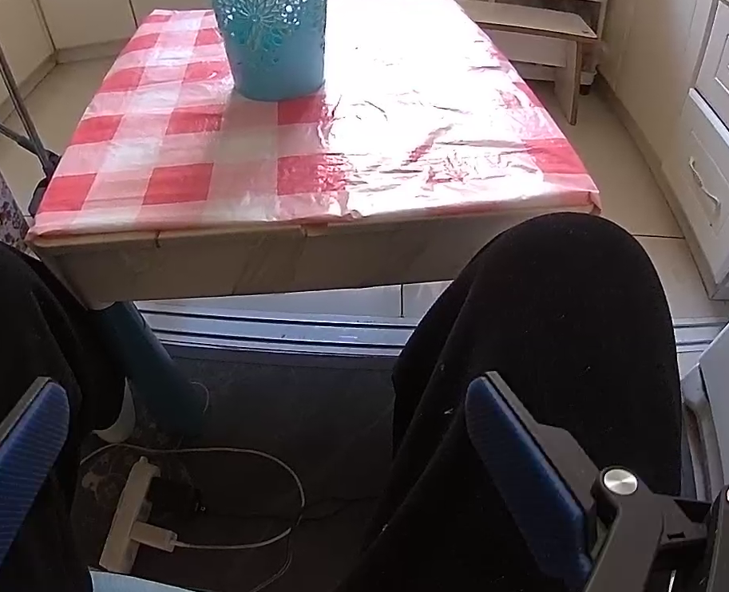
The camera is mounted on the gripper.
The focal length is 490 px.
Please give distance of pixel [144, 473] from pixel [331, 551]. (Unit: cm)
around 29.7 cm

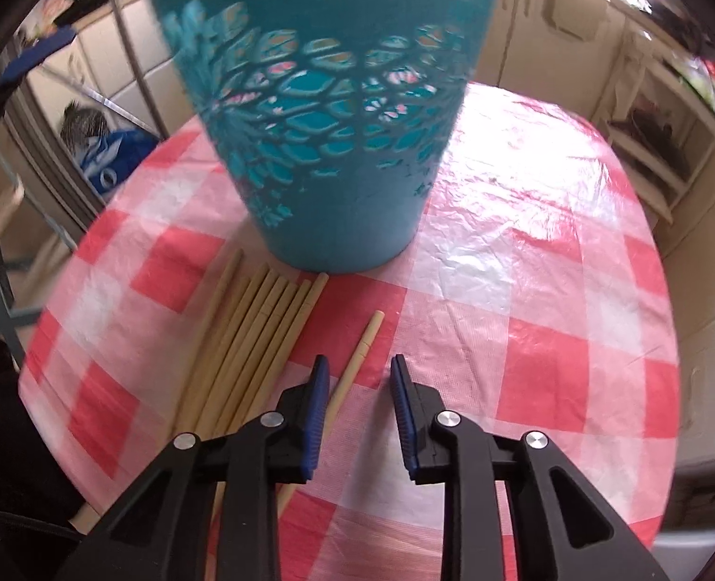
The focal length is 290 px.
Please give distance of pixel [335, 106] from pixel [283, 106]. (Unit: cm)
around 1.4 cm

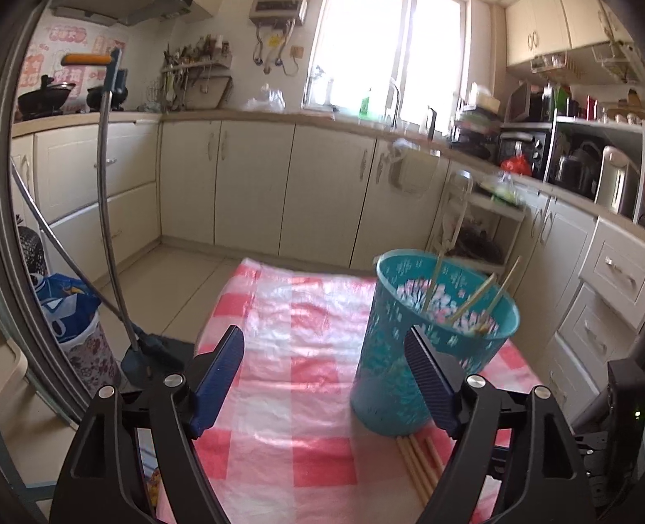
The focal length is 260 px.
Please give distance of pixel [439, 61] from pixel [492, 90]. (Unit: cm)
around 46.2 cm

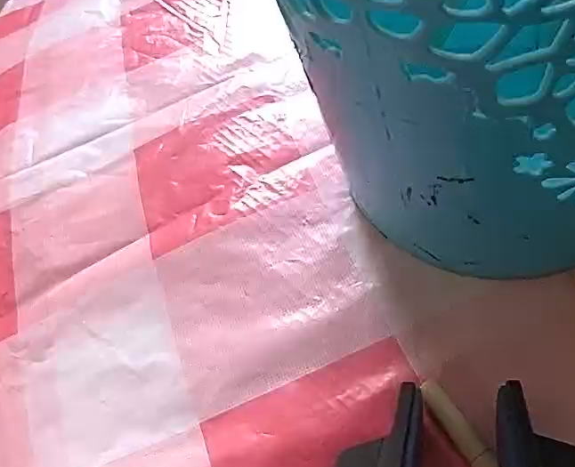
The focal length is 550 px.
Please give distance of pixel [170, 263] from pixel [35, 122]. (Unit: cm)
around 13.0 cm

